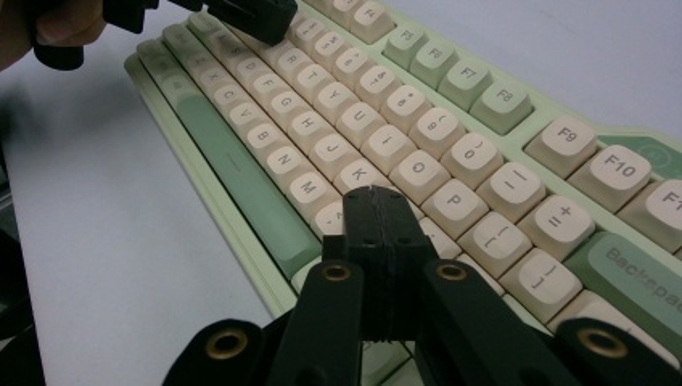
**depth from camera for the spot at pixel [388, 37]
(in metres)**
0.183 meters

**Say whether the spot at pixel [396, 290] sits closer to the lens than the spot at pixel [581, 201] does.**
Yes

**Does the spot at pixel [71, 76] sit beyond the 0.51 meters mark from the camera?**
No

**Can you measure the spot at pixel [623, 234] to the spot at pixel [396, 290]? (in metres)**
0.090 meters

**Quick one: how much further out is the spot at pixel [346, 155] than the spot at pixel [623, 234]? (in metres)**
0.034 meters

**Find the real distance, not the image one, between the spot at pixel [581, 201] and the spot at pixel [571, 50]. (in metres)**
0.123 meters

